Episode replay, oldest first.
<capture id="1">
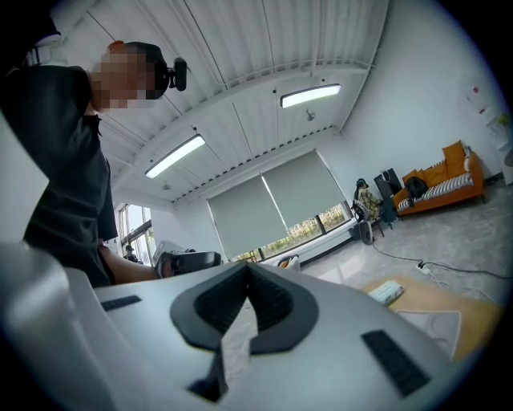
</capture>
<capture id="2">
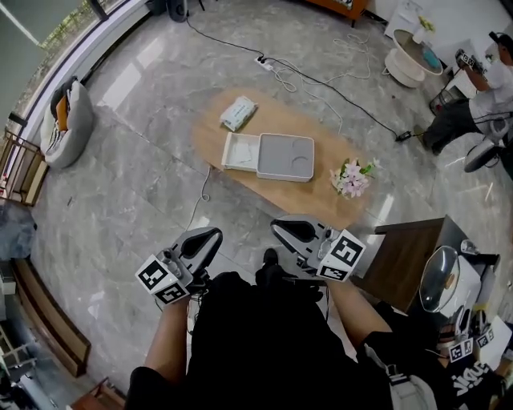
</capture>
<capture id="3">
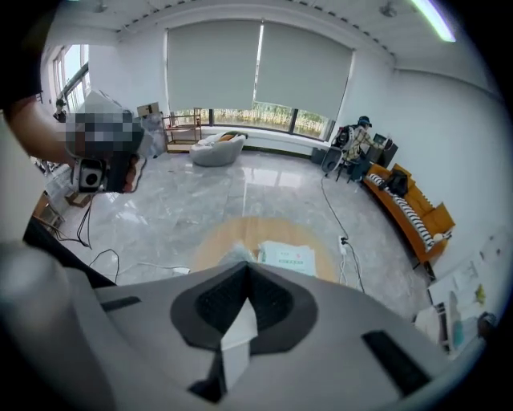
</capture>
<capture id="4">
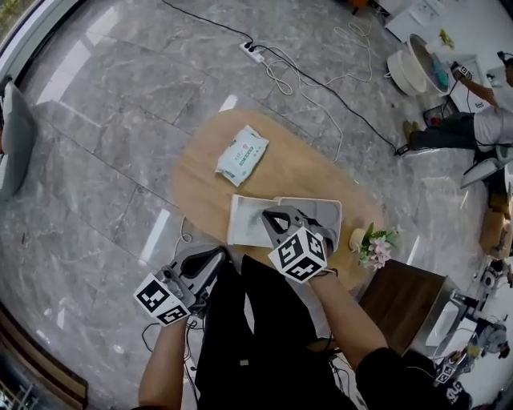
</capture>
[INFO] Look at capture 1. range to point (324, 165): 3.0 m
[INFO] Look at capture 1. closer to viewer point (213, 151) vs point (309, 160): point (213, 151)
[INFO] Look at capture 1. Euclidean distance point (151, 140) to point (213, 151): 1.2 m
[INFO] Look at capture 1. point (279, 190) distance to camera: 3.1 m
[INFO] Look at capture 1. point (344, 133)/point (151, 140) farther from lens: point (344, 133)
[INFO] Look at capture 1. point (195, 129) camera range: 1.7 m
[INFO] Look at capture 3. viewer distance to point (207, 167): 1.7 m
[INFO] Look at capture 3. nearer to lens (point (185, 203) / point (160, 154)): point (185, 203)
